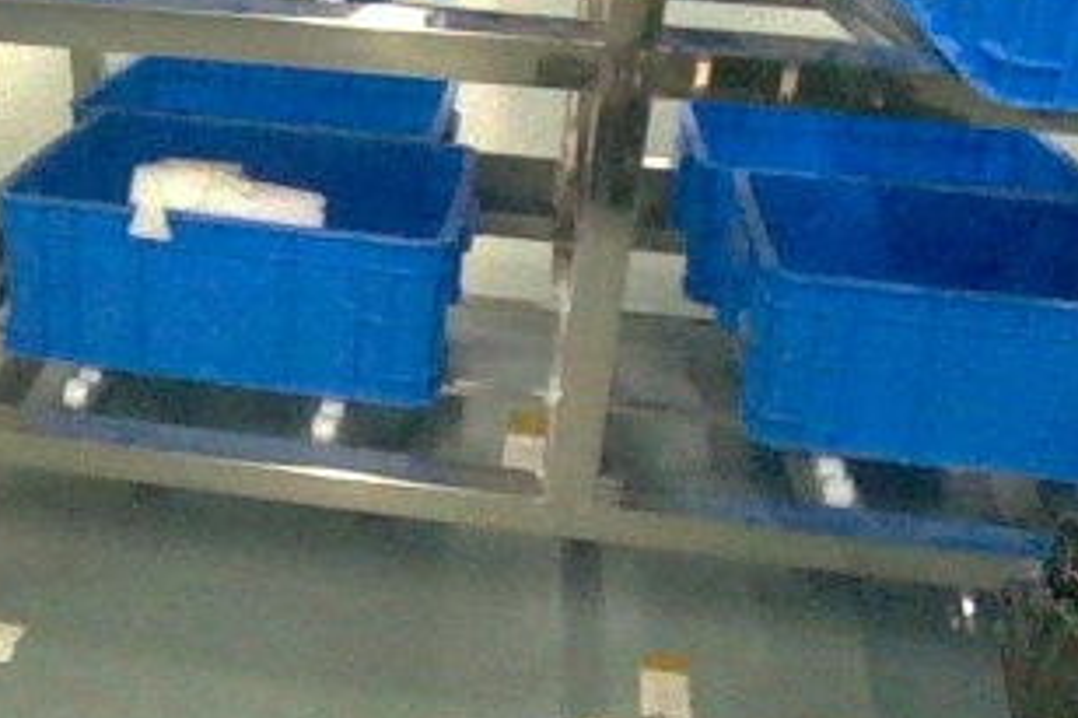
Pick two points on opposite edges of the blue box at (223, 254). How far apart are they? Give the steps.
Physical size ≈ 41.2 cm
Endpoints: (4, 233), (457, 278)
Size in pixels = √((457 - 4)² + (278 - 233)²) = 455 px
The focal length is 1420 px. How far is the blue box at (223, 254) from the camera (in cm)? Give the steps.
Depth = focal length × physical size / size in pixels = 1420 × 41.2 / 455 = 128.6 cm
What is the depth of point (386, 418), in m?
1.39
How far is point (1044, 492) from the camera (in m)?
1.28
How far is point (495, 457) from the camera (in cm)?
139.8
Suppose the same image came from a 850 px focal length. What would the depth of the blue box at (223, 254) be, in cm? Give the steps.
Depth = focal length × physical size / size in pixels = 850 × 41.2 / 455 = 77.0 cm
